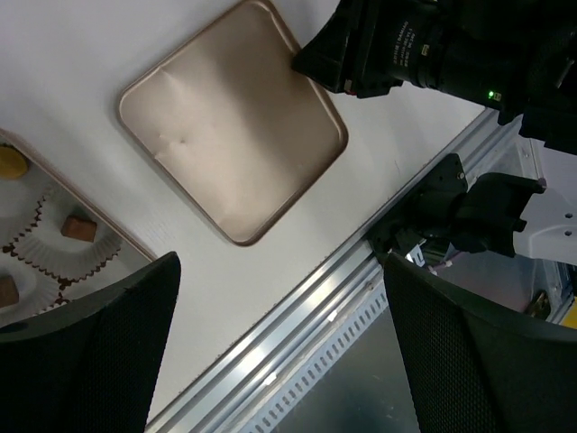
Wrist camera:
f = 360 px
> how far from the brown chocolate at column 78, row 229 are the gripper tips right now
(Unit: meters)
Approx. 0.189 m
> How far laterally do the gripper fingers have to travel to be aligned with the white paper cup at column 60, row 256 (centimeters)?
17.0 cm left
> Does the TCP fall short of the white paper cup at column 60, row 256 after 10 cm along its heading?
Nope
